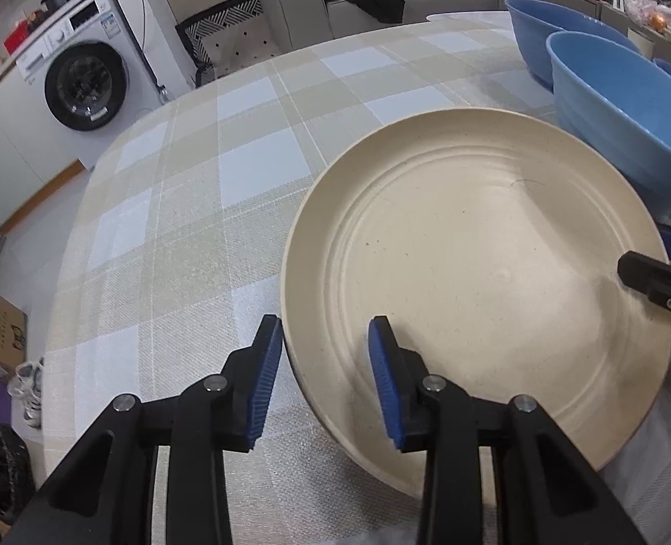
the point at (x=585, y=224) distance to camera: 0.153 meters
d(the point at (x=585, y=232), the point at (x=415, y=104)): 0.190 meters
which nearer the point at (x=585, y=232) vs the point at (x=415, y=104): The point at (x=585, y=232)
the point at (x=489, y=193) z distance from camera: 0.180 meters
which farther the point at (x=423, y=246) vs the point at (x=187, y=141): The point at (x=187, y=141)
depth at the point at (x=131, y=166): 0.310 meters
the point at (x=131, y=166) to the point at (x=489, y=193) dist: 0.386 meters
